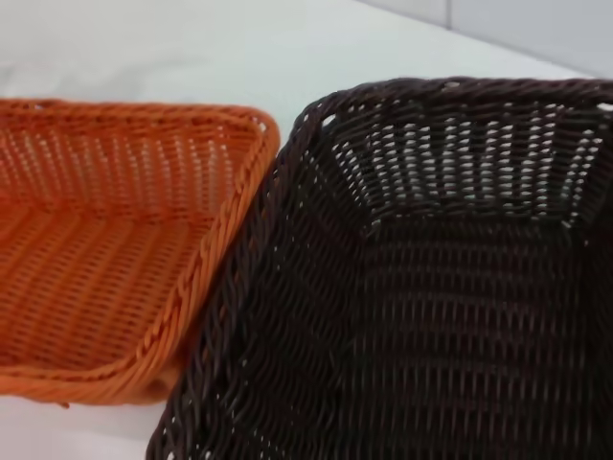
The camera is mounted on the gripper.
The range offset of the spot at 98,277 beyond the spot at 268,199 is 10.7 centimeters.
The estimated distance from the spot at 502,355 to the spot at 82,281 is 27.1 centimeters.
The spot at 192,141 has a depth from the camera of 38.3 centimeters.
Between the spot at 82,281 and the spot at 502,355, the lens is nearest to the spot at 502,355.
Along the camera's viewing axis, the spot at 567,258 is 35.3 centimeters out.
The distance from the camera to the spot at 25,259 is 41.5 centimeters.
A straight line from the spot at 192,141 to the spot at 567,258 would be 24.7 centimeters long.
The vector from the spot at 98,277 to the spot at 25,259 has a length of 6.3 centimeters.
